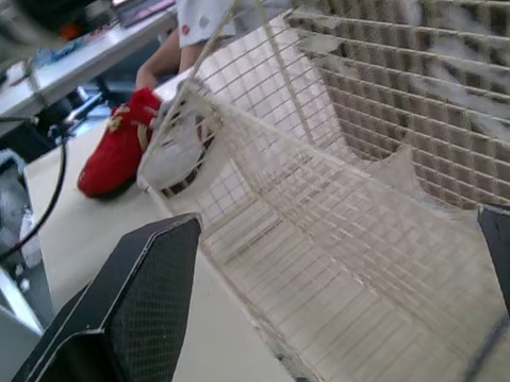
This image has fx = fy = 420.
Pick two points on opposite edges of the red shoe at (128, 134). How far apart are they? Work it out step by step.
True span ≈ 15.4 cm
Edge pixels: (96, 197), (151, 92)
Apparent span = √((151 − 96)² + (197 − 92)²) = 119 px
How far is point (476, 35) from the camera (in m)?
0.162
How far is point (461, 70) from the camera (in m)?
0.193
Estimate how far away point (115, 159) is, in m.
0.496
